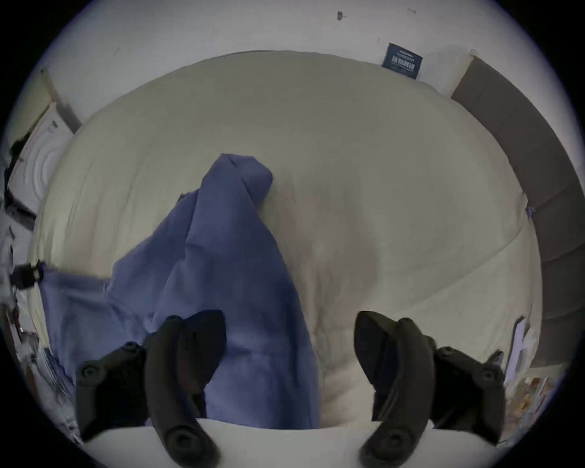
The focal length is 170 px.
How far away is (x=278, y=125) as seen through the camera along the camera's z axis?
193mm

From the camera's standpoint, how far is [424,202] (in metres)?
0.16

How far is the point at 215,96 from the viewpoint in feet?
0.75

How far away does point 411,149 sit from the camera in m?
0.19

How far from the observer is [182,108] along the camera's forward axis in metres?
0.22

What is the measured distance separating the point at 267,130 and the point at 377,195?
149mm

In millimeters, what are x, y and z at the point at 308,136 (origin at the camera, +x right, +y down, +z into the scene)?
(20, -119, 187)

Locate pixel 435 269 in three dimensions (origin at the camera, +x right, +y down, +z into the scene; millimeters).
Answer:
(149, 36, 138)

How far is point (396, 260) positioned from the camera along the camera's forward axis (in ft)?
0.47

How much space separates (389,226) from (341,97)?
245 mm

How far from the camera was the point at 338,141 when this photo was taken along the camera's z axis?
0.612ft

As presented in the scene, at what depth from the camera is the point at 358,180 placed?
16.8 centimetres

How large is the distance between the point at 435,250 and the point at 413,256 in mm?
36

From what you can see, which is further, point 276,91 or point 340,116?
point 276,91

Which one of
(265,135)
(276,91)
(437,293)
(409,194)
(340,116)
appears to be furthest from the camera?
(276,91)

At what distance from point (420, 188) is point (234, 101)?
0.30 meters

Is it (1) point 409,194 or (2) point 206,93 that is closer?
(1) point 409,194

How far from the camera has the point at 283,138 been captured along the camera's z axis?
0.18 metres

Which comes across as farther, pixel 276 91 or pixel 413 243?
pixel 276 91

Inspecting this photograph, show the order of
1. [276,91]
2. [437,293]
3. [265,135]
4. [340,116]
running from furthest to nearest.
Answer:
[276,91] → [340,116] → [265,135] → [437,293]

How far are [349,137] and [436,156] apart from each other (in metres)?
0.16

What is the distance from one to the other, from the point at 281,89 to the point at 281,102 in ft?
0.20

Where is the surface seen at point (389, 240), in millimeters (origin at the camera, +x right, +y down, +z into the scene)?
(91, 6, 147)
